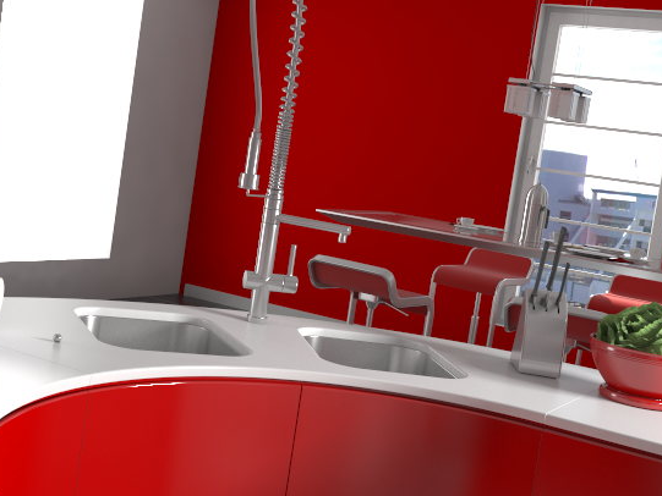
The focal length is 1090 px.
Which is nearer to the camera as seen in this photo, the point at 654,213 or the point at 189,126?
the point at 654,213

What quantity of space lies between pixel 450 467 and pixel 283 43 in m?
6.18

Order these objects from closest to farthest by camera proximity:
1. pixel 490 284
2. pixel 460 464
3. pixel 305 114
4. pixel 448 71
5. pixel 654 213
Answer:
pixel 460 464, pixel 490 284, pixel 654 213, pixel 448 71, pixel 305 114

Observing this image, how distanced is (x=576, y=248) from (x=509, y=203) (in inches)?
91.5

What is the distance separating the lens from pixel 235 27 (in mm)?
8127

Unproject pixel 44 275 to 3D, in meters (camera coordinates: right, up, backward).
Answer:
(-1.88, -0.18, -7.02)

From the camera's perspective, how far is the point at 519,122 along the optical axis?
7121mm

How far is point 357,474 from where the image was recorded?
211 centimetres

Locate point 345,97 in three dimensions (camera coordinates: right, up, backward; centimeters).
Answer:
(10, 107, -771)

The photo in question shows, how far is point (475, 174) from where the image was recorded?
727cm

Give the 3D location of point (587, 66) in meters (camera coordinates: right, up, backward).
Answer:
(1.64, 1.16, -7.04)

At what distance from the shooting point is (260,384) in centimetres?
204

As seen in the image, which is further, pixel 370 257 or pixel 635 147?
pixel 370 257

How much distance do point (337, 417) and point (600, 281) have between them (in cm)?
521

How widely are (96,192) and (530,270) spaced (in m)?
3.22

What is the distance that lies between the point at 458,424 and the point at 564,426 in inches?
7.8

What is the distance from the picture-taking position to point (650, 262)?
4.91 m

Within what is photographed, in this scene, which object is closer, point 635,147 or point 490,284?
point 490,284

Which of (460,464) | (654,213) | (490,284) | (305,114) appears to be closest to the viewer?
(460,464)

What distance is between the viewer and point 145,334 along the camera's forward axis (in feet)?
8.04

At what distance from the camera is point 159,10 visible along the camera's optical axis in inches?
299

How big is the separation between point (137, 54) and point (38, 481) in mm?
6080

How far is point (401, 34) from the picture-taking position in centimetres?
750
